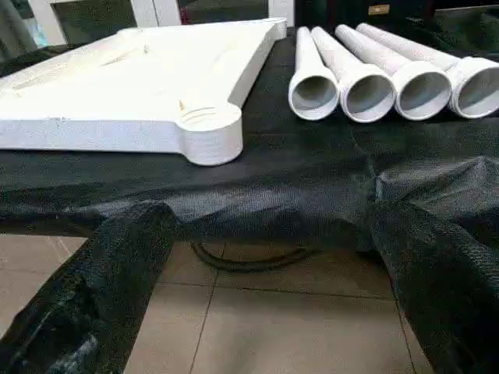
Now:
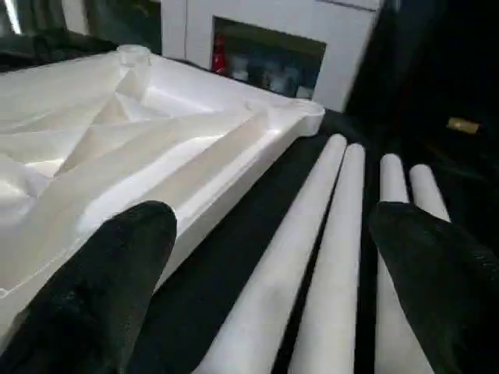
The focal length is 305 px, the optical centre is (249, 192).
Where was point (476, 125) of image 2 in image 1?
[388, 6]
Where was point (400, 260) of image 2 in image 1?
on the gripper
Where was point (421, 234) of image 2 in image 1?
on the gripper
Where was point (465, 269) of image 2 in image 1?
on the gripper
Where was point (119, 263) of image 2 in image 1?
on the gripper
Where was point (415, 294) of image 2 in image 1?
on the gripper
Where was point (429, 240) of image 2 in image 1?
on the gripper
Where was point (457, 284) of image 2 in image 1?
on the gripper
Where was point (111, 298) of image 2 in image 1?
on the gripper
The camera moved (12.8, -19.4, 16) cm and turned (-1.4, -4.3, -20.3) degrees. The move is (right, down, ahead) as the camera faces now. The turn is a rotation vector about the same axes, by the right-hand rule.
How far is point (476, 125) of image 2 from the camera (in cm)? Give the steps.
Match in image 1: (388, 6)
Lens distortion: too large to triangulate
Estimated depth ≈ 49.1 cm
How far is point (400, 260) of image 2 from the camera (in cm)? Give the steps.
Match in image 1: it moves with the camera, so can't triangulate
Estimated depth ≈ 8.8 cm
